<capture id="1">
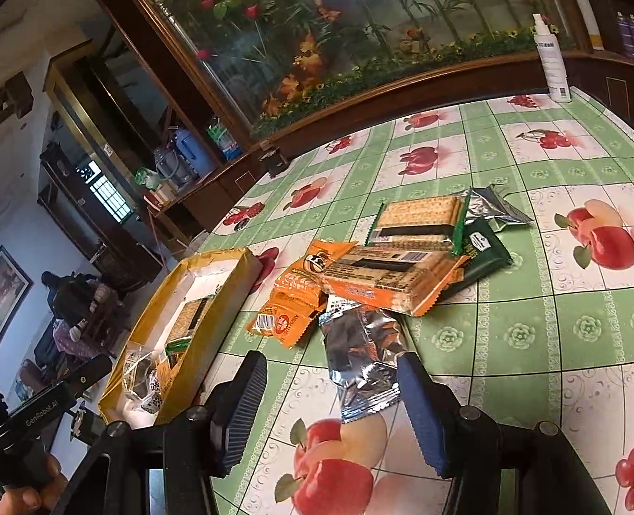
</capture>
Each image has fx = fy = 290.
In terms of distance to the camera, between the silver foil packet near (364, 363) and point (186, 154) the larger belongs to point (186, 154).
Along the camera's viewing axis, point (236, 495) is 16.0 centimetres out.
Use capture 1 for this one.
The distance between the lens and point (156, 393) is 27.9 centimetres.
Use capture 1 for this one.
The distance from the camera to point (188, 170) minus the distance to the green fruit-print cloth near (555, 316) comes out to 152.5 centimetres.
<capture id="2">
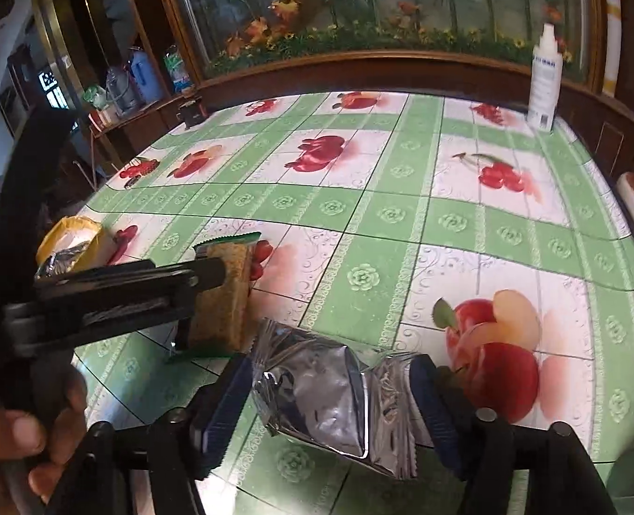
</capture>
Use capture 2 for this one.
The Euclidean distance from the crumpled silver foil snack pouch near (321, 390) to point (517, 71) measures 118.1 centimetres.
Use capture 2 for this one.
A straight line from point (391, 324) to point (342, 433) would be 7.9 centimetres long.
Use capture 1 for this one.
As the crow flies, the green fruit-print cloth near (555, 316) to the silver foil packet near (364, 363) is 13.7 centimetres.
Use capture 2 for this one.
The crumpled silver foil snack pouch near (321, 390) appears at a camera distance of 11.1 centimetres.
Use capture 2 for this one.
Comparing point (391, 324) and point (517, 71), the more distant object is point (517, 71).
